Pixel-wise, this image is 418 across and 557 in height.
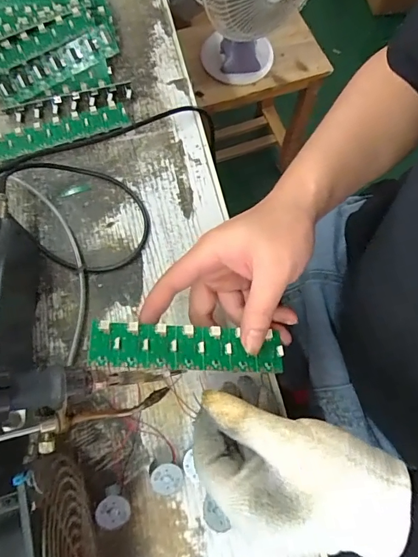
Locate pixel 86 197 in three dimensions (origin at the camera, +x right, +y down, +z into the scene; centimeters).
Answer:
(-12.1, -8.1, 39.4)

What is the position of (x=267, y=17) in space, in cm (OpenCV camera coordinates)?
(9.8, -44.2, 67.2)

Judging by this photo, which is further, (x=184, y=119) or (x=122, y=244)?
(x=184, y=119)

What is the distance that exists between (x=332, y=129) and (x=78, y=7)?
29.4 cm

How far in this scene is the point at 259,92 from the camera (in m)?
0.830

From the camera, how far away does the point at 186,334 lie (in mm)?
299

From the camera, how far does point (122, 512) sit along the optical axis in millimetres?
302

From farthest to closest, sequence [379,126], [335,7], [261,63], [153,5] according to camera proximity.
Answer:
1. [335,7]
2. [261,63]
3. [153,5]
4. [379,126]

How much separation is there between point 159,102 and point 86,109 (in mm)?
79

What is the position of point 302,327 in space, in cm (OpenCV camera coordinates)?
(10.4, 5.3, 47.9)

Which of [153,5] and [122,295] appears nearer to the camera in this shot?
[122,295]

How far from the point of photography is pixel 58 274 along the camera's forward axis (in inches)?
14.54

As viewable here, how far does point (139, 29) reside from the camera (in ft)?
1.497

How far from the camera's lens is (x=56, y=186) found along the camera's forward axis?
15.66 inches

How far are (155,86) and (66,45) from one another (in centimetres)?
10.0

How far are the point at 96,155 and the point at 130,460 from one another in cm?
28.2

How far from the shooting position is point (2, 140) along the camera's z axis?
0.391 m

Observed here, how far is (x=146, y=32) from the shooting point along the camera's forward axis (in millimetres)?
457

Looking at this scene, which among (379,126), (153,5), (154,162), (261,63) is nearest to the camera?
(379,126)

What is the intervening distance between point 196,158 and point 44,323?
213mm

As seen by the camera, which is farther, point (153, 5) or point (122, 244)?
point (153, 5)

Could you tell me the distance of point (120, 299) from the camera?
36.5 cm

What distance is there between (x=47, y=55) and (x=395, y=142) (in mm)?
352
